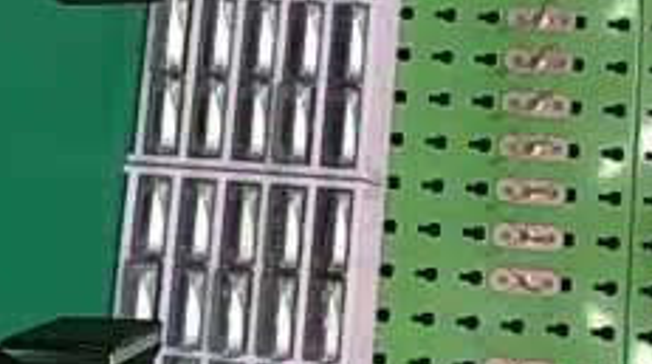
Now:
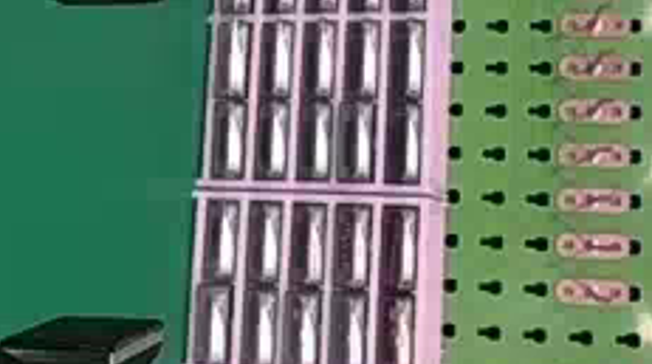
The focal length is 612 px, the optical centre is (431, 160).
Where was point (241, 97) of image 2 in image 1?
[178, 72]
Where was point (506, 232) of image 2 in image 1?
[444, 220]
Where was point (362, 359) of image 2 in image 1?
[290, 341]
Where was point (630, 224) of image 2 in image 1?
[565, 216]
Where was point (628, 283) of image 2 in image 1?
[559, 274]
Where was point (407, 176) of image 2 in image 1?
[343, 159]
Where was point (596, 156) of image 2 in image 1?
[536, 149]
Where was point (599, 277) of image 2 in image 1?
[532, 268]
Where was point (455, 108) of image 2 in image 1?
[399, 95]
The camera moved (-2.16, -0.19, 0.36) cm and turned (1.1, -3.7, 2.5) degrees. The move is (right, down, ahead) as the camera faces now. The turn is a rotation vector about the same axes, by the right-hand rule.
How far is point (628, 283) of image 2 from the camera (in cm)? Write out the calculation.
In image 1: (559, 274)
Lens distortion: small
With the camera's turn undone = (559, 274) rotated by (-1.1, 3.7, -2.5) degrees = (607, 281)
Disparity in x = 607 - 628 = -21 px
Pixels from centre = 607 - 431 = 176 px
Depth = (focal length * move right - pixels from centre * move ahead) / disparity = (612 * (-2.16) - 176 * 0.36) / (-21) = (-1321.92 - 63.36) / (-21) = -1385.28 / (-21) = 66.0 cm
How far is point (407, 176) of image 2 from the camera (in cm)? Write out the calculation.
In image 1: (343, 159)
Lens distortion: small
With the camera's turn undone = (343, 159) rotated by (-1.1, 3.7, -2.5) degrees = (383, 174)
Disparity in x = 383 - 407 = -24 px
Pixels from centre = 383 - 431 = -48 px
Depth = (focal length * move right - pixels from centre * move ahead) / disparity = (612 * (-2.16) - (-48) * 0.36) / (-24) = (-1321.92 - (-17.28)) / (-24) = -1304.64 / (-24) = 54.4 cm
